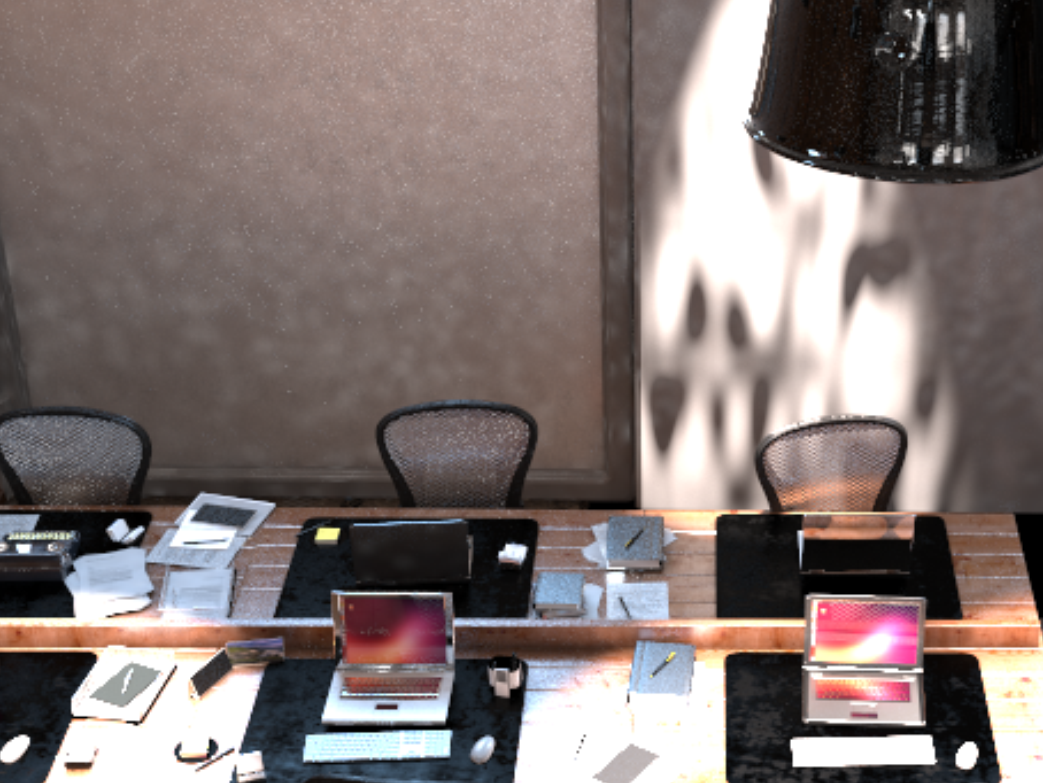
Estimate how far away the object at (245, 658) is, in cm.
657.1
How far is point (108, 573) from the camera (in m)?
7.007
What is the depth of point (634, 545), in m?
7.277
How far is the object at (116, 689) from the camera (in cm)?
646.8
